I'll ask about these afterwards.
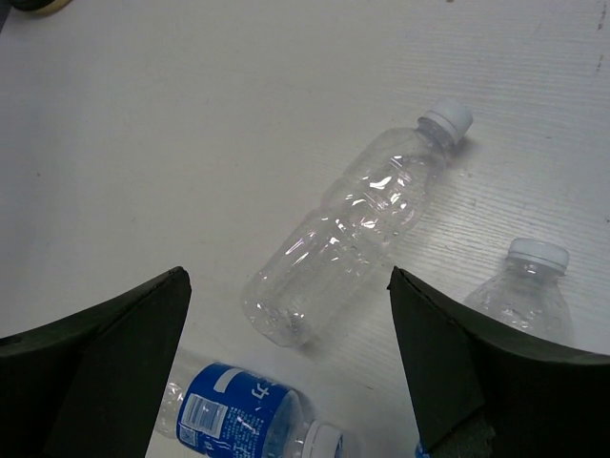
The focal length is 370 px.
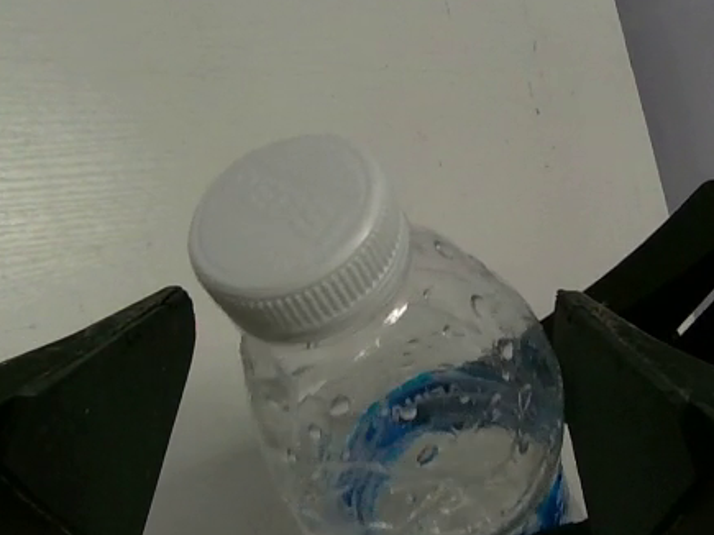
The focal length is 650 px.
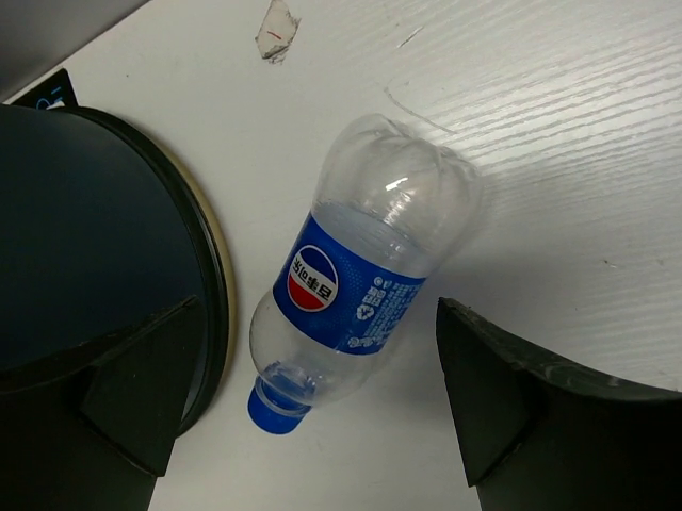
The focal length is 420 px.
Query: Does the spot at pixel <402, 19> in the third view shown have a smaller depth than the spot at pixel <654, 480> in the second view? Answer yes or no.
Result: no
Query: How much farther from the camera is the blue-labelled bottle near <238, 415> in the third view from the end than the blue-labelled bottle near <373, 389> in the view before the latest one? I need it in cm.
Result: 11.5 centimeters
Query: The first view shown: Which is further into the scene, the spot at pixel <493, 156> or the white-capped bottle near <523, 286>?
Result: the spot at pixel <493, 156>
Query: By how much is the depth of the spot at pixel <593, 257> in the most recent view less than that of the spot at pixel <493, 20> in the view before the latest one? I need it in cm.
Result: 34.7 centimeters
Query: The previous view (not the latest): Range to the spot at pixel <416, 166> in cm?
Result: 44.6 centimeters
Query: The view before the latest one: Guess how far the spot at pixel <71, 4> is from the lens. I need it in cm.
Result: 31.9 centimeters
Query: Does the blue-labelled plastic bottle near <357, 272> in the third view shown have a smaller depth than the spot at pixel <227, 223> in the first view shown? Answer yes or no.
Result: yes
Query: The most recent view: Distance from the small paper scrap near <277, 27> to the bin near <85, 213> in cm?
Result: 12.7 centimeters
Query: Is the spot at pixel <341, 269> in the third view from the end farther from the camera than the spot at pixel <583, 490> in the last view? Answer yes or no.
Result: yes
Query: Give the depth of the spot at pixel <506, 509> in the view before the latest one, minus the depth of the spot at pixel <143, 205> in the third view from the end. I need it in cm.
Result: -25.4 centimeters
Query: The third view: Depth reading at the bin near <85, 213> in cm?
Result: 17.9 centimeters
